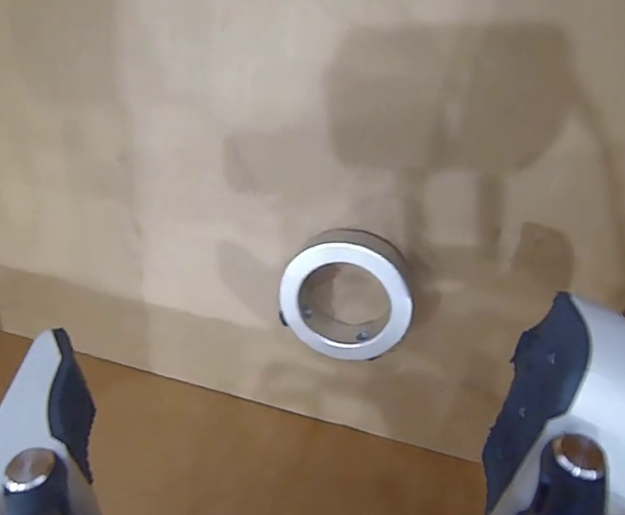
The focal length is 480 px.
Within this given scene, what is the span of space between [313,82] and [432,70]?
3.8 centimetres

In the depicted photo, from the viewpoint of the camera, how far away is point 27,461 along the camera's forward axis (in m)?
0.076

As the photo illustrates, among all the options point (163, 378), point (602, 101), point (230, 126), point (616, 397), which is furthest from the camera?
point (163, 378)

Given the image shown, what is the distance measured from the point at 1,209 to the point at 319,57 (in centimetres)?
16.4

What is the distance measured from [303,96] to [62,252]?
0.136 m

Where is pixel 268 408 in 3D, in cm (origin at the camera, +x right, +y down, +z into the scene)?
(-2.4, 7.4, 22.4)

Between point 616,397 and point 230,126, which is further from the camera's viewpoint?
point 230,126

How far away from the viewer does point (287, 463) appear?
0.642 feet

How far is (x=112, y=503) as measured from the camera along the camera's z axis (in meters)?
0.169

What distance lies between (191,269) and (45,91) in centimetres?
8.9

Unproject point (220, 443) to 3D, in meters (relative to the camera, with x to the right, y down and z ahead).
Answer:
(-0.043, 0.082, 0.202)

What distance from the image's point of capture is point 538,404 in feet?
0.273

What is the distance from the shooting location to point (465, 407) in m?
0.195

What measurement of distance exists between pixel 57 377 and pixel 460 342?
141mm

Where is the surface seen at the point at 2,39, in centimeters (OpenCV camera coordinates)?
(-11.9, -8.3, 18.3)

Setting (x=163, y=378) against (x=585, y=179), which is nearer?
(x=585, y=179)

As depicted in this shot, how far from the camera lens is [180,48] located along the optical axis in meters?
0.167

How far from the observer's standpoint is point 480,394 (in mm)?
191

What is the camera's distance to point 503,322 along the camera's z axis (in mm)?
176

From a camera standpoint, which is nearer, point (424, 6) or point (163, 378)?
point (424, 6)

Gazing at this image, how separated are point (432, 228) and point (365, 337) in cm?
4.8

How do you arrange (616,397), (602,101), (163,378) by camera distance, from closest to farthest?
(616,397) → (602,101) → (163,378)

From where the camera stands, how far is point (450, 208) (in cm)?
16.5
